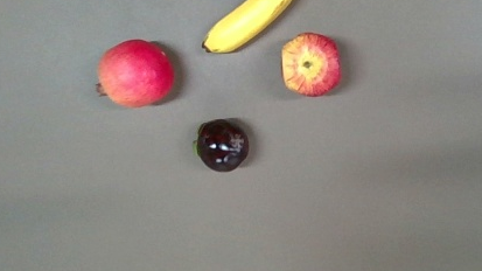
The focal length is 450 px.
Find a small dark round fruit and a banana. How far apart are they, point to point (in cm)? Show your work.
Small dark round fruit: at (223, 144), depth: about 51.0 cm
Banana: at (264, 6), depth: about 49.4 cm
Difference across the image: about 15.8 cm
Depth difference = 51.0 - 49.4 = 1.6 cm
Distance = sqrt(difference across the image^2 + depth difference^2) = sqrt(15.8^2 + 1.6^2) = 15.9 cm
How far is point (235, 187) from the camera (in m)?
0.57
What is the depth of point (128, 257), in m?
0.59
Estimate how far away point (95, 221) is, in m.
0.58
